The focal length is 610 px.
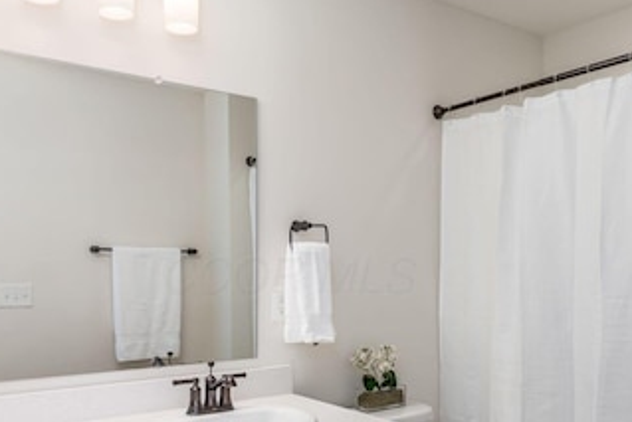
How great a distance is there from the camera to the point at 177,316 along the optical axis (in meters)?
1.96

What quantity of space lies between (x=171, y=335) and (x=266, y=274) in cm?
41

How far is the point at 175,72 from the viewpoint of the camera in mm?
2039

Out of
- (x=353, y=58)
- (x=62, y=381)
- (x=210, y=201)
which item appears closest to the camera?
(x=62, y=381)

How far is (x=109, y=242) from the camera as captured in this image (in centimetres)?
186

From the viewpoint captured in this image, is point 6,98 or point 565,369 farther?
point 565,369

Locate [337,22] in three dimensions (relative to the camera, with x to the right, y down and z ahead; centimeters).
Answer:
(8, -72, 245)

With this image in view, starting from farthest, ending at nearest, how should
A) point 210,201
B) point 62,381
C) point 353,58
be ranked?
1. point 353,58
2. point 210,201
3. point 62,381

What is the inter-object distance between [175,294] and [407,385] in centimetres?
111

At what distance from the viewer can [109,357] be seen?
182cm

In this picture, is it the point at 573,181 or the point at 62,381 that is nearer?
the point at 62,381

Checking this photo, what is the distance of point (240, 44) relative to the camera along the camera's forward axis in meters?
2.19

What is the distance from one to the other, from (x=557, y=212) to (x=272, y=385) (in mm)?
1222

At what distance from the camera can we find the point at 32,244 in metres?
1.72

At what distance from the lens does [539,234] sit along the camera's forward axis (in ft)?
7.61

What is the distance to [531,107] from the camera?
7.88 feet

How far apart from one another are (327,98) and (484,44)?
0.98m

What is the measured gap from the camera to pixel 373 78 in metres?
2.54

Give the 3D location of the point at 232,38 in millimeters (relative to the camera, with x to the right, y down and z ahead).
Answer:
(-294, -589, 2174)

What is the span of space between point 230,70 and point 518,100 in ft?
4.66

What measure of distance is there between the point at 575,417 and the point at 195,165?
160cm

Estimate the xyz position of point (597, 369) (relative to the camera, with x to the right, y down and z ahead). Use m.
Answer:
(0.96, 0.55, 2.08)

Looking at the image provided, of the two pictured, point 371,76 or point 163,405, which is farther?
point 371,76
